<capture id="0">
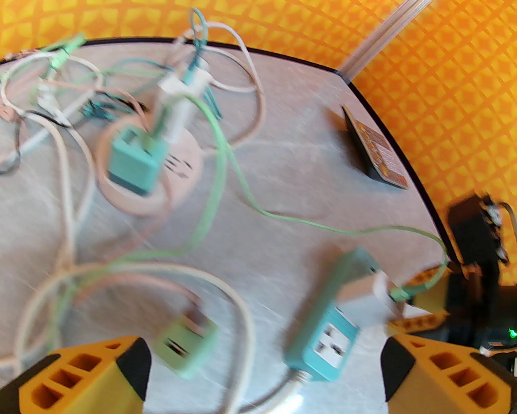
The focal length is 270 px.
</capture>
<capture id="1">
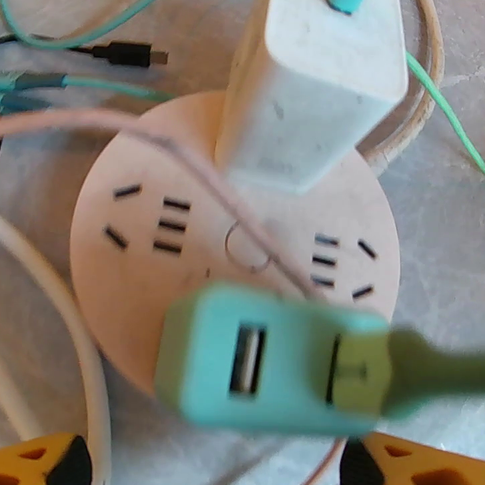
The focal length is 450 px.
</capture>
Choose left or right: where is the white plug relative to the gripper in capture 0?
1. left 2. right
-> 2. right
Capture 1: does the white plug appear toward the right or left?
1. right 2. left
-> 1. right
